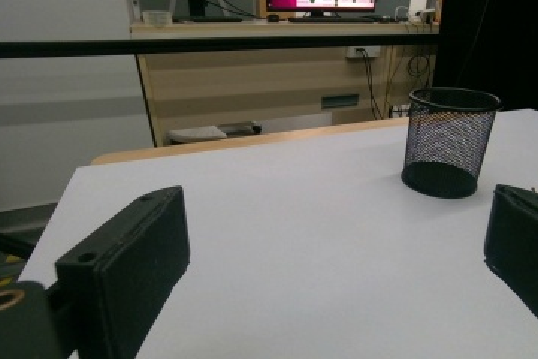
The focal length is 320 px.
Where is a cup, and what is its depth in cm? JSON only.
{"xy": [450, 112], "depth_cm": 30.1}
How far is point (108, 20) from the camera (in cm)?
114.4
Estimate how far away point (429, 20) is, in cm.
167.7
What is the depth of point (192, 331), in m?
0.195
